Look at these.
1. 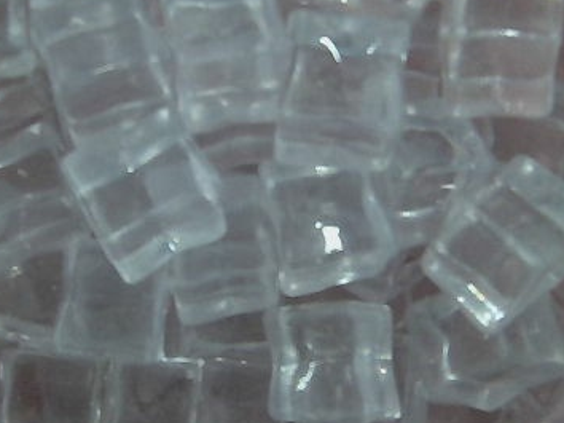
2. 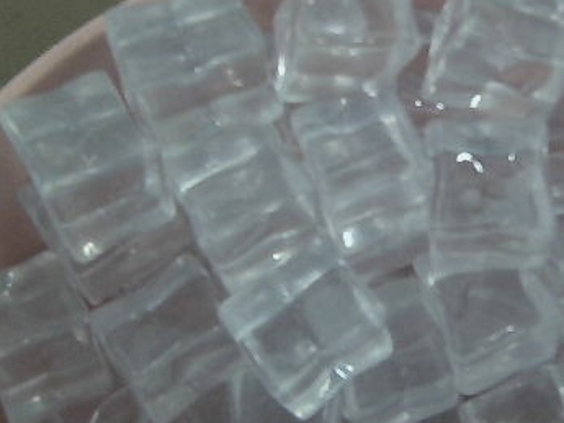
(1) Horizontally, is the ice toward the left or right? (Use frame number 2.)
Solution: left
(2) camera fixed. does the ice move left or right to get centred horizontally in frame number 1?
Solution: left
